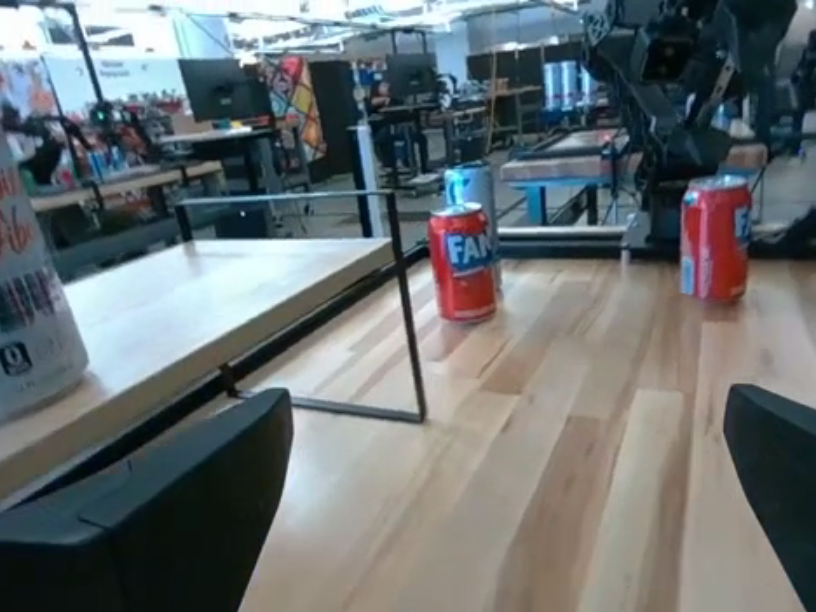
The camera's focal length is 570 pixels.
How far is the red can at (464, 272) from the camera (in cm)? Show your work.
Physical size ≈ 12.4 cm
Endpoints: (455, 206), (472, 322)
Size in pixels = √((472 − 455)² + (322 − 206)²) = 117 px
Distance from the camera = focal length × physical size ÷ size in pixels = 570 × 12.4 ÷ 117 = 60.4 cm
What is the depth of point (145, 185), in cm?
344.4
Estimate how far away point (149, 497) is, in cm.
6.6
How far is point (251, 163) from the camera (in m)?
4.560
